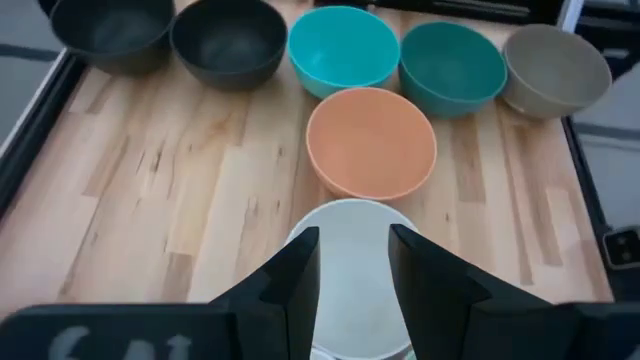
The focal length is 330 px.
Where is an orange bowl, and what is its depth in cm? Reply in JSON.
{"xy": [370, 130], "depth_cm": 43.6}
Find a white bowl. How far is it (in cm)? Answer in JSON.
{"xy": [361, 330], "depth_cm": 34.7}
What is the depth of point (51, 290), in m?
0.338
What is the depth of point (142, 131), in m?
0.431
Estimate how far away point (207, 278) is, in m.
0.357
